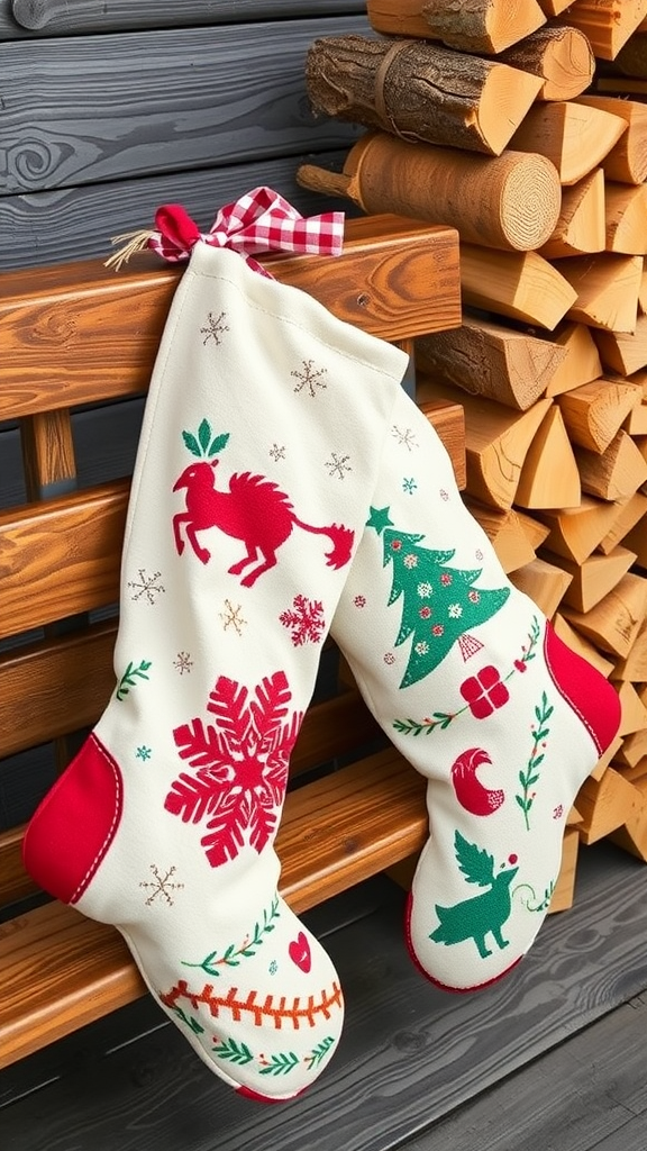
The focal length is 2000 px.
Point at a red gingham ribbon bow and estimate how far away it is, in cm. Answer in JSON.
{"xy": [249, 230], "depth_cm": 128.4}
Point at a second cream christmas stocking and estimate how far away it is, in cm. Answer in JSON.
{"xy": [465, 710], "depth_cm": 136.1}
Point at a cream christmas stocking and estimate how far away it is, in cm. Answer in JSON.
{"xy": [225, 663], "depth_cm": 124.7}
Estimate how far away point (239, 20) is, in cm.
152.3
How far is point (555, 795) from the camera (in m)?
1.41
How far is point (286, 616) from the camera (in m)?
1.27
